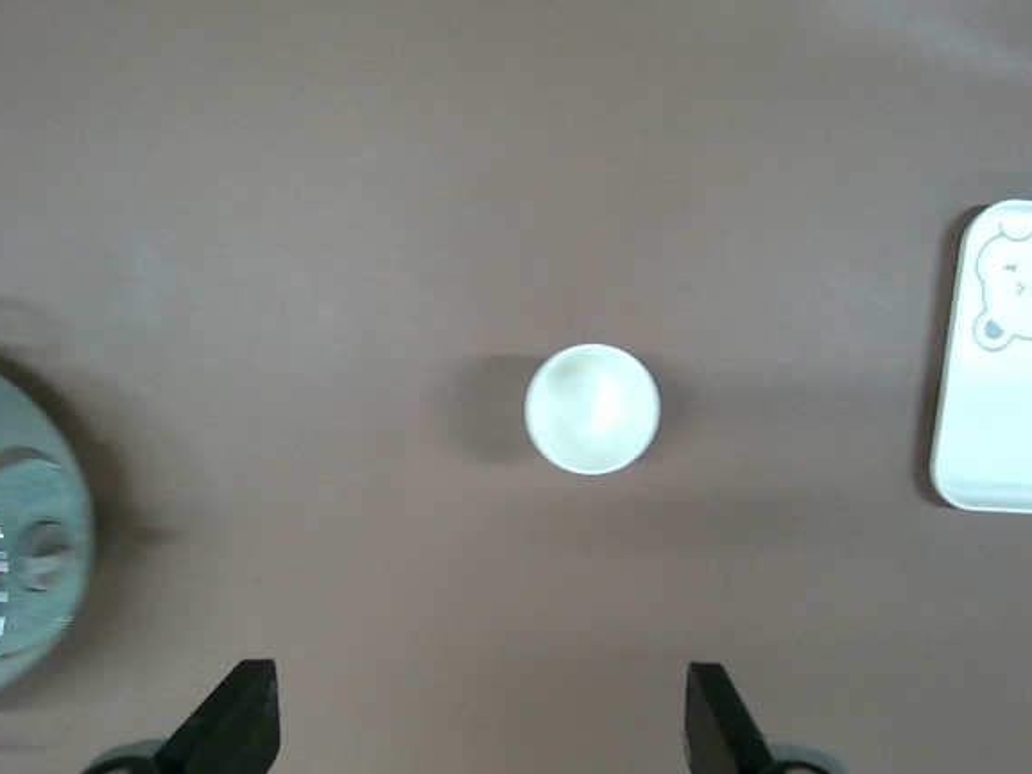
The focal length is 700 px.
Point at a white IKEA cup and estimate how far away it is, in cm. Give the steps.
Position in the image: (593, 395)
Edges: (525, 409), (658, 409)
Size in the image = 658 - 525 = 133 px
Actual size ≈ 7.9 cm
Depth = focal length · actual size / size in the image = 700 · 7.9 / 133 = 41.6 cm
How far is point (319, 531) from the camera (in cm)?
49.7
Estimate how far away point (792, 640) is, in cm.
52.4
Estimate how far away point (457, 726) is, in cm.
52.0
